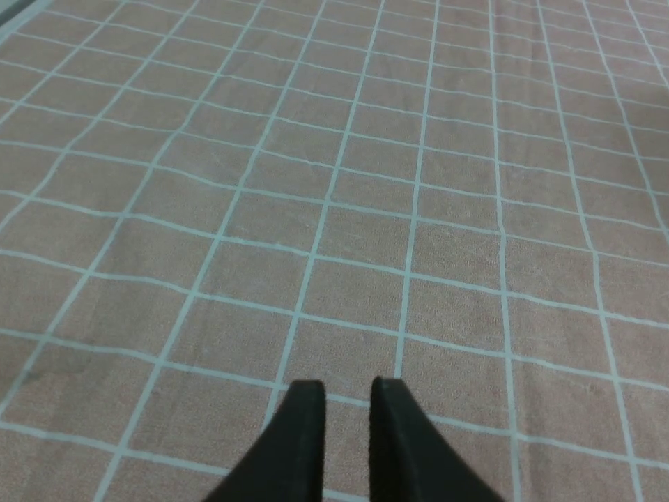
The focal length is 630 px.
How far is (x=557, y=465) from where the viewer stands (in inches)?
9.83

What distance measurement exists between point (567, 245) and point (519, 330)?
7.9 centimetres

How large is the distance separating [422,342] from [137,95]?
0.255 metres

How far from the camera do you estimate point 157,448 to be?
23.0 cm

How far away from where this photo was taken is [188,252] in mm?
309

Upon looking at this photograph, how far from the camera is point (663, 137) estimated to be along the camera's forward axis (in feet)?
1.528

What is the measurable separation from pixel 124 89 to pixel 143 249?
0.158 m

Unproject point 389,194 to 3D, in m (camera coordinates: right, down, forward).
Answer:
(0.032, -0.033, 0.368)

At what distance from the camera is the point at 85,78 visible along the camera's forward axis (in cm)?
42.0

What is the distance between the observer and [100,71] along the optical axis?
428 mm

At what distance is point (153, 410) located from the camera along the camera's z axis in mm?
242

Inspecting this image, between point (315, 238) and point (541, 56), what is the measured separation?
32.6cm

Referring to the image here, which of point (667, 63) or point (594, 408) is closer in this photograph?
point (594, 408)

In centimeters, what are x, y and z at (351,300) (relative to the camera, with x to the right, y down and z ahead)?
(0.8, 2.4, 30.1)

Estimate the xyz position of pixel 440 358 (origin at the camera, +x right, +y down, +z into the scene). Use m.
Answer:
(0.047, 0.048, 0.281)

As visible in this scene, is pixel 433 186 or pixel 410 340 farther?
pixel 433 186

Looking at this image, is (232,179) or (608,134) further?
(608,134)

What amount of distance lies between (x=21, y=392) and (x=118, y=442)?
0.145 ft

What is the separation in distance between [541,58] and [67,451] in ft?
1.585

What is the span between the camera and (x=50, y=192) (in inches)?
12.95

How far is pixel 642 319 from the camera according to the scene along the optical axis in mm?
318

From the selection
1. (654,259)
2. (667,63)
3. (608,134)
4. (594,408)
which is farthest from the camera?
(667,63)

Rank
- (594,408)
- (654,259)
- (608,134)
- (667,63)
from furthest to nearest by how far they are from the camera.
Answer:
1. (667,63)
2. (608,134)
3. (654,259)
4. (594,408)
